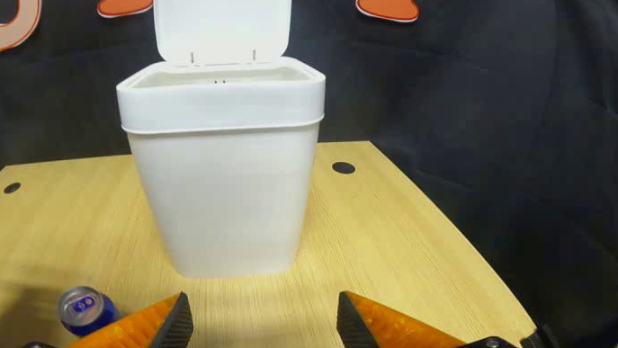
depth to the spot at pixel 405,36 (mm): 543
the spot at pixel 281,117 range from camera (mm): 232
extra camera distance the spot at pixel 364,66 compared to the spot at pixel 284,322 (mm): 285
